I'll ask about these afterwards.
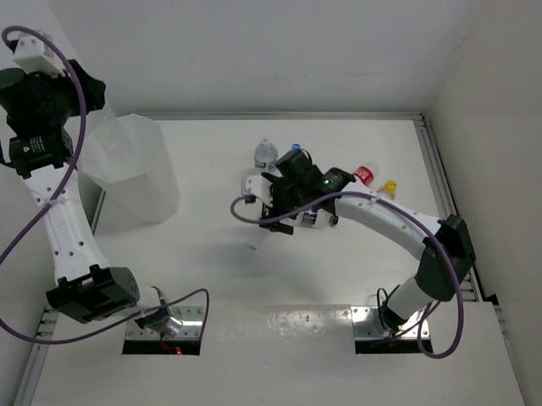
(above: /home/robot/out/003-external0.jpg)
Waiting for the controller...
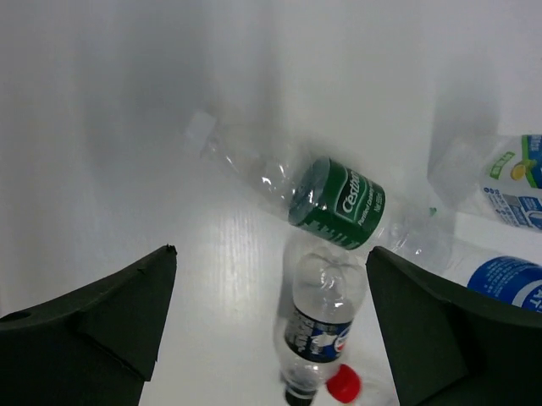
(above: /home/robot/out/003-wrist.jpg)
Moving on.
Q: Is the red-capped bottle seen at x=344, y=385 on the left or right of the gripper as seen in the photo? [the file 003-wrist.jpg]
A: right
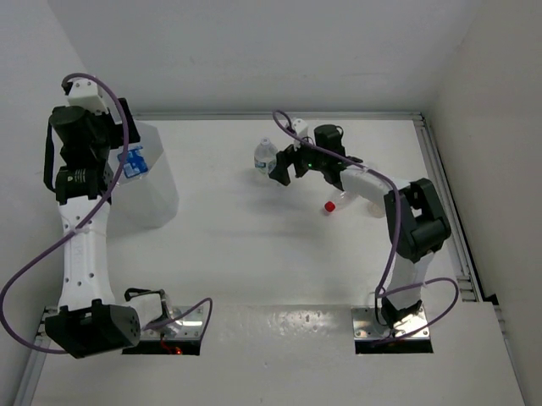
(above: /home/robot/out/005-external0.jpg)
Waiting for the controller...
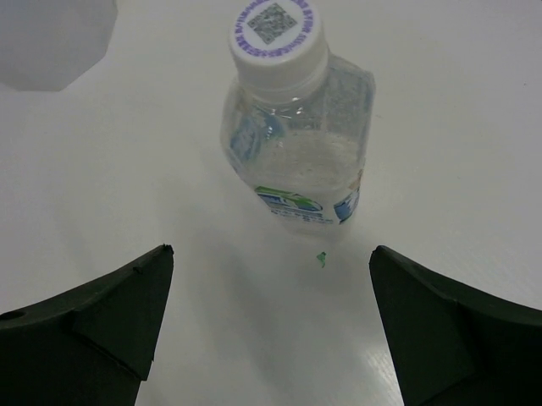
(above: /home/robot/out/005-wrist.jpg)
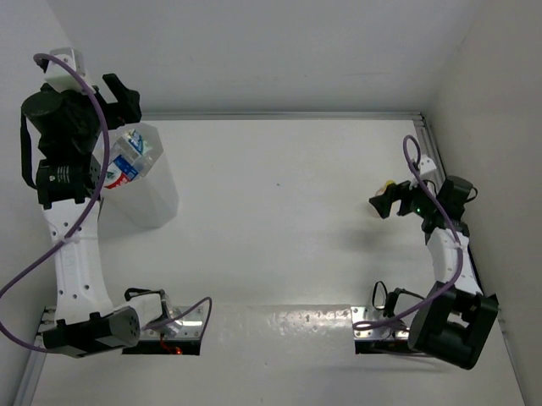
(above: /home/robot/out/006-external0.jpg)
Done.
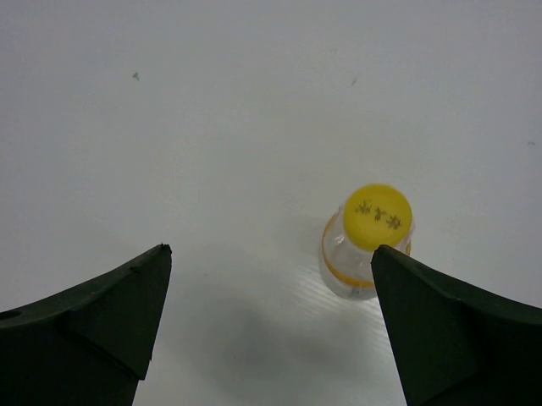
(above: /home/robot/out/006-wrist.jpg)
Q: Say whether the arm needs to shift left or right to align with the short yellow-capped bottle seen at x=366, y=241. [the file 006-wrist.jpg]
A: right
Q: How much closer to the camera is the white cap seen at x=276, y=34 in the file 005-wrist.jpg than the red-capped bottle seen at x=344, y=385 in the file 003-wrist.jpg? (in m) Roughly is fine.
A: 0.21 m
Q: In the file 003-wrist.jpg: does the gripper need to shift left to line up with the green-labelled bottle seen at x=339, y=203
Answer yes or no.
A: no
